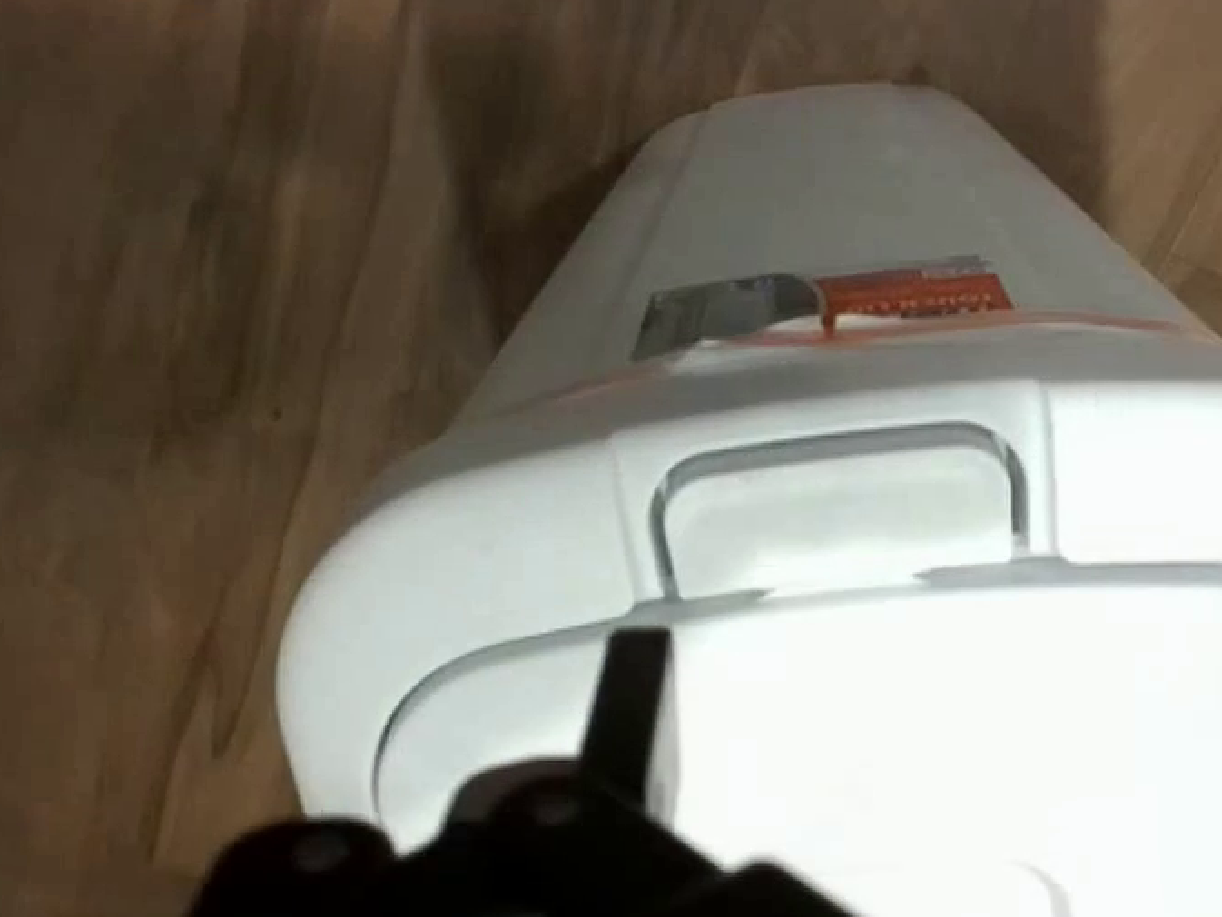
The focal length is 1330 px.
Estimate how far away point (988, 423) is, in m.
0.305
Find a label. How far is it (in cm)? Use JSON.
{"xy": [701, 311], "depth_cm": 41.3}
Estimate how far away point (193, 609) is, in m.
1.020
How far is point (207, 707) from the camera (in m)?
1.065
